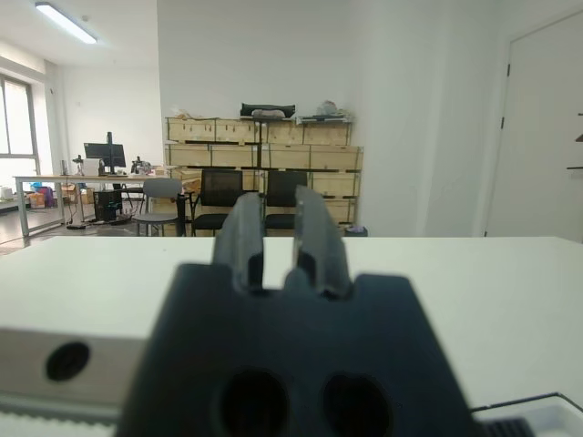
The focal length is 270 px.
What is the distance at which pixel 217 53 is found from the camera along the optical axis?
2668 mm

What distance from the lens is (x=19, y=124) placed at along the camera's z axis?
404.0 cm

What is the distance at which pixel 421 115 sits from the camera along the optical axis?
239.9 cm

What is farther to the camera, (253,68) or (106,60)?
(106,60)

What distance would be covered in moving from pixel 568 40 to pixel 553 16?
0.811 feet

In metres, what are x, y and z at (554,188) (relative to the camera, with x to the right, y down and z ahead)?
(1.888, -0.215, 1.772)

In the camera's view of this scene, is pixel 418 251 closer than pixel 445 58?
Yes

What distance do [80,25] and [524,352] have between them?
4.562m

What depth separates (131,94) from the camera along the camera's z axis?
13.486 ft

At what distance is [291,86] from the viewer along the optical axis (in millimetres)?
2756

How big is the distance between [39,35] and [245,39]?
2.895 meters

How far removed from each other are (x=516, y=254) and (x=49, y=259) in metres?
0.978

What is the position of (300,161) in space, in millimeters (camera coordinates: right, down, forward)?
(254, -600, 2771)

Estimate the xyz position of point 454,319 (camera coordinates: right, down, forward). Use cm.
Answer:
(22.1, 12.3, 33.1)

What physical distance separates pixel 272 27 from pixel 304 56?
16.27 inches

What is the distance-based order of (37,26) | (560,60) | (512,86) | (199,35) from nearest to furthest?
(560,60) → (512,86) → (199,35) → (37,26)

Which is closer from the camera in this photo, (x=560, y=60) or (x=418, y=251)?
(x=418, y=251)

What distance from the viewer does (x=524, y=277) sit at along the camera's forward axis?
46.0cm

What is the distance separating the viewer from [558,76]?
67.67 inches

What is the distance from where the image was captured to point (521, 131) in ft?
6.691

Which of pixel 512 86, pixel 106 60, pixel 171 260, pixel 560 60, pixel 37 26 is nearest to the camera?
pixel 171 260

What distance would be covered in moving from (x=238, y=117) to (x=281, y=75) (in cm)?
62.7

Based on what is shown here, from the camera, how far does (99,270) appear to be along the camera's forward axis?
46.9 cm
